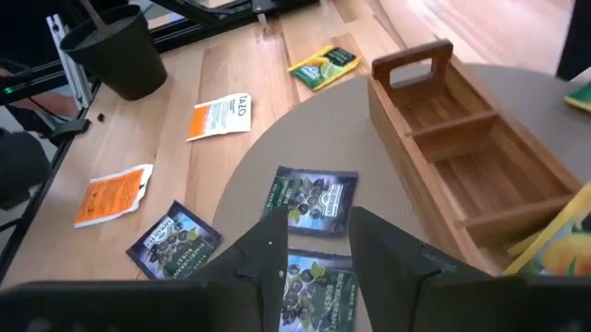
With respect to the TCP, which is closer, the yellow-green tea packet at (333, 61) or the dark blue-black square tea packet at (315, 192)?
the dark blue-black square tea packet
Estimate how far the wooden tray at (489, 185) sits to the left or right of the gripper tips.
13.8 centimetres to the right
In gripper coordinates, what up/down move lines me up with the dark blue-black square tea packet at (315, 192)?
5.8 centimetres down
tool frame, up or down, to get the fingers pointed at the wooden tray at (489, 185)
down
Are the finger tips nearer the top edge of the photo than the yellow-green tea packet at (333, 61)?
no
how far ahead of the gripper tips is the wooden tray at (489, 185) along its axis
11.1 centimetres
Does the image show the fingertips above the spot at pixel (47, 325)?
yes
